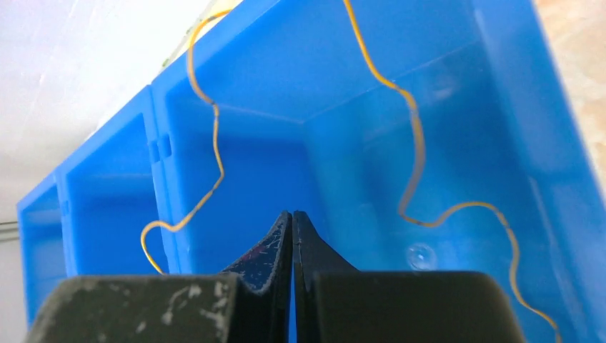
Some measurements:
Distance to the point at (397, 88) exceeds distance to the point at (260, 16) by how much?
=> From the camera, the point at (397, 88) is more distant than the point at (260, 16) by 7.4 centimeters.
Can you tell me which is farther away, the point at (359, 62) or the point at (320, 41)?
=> Seen from the camera, of the point at (359, 62) and the point at (320, 41) the further one is the point at (359, 62).
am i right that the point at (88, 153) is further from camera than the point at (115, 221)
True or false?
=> false
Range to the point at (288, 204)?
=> The photo places the point at (288, 204) at a depth of 20.2 centimeters.
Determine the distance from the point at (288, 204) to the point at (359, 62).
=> The point at (288, 204) and the point at (359, 62) sit about 9.6 centimeters from each other.
